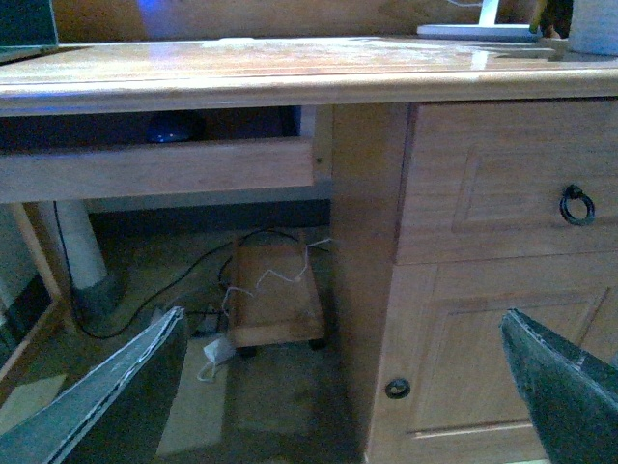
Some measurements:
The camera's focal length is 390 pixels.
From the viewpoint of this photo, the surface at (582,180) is forty-four centimetres away.
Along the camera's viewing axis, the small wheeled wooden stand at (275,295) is one hundred ten centimetres out.
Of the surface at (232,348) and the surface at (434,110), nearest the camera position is the surface at (434,110).
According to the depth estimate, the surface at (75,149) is thirty-five centimetres from the camera.
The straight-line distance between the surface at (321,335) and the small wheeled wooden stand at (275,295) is eighteen centimetres.
